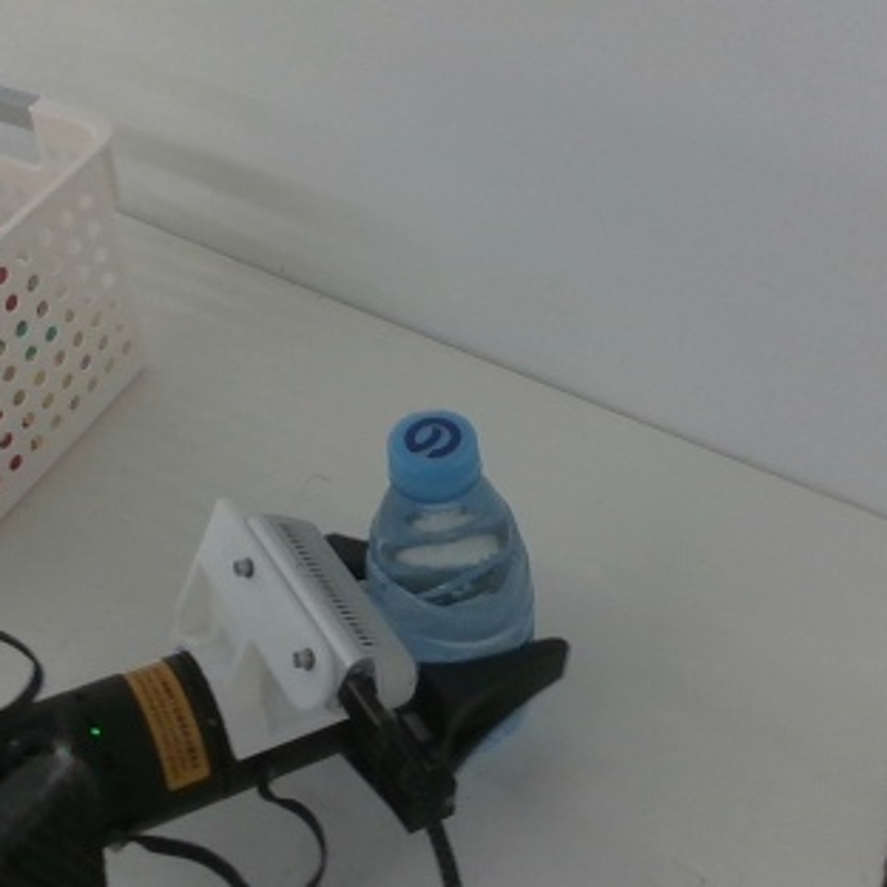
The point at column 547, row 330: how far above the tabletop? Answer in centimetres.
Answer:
approximately 3.4 centimetres
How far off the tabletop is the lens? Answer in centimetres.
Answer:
approximately 49.8 centimetres
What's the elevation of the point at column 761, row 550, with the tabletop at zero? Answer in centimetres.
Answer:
approximately 0.0 centimetres
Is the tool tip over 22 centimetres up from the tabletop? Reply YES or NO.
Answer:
YES
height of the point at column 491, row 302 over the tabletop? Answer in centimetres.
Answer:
approximately 3.6 centimetres
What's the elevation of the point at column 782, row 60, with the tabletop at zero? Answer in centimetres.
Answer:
approximately 22.2 centimetres
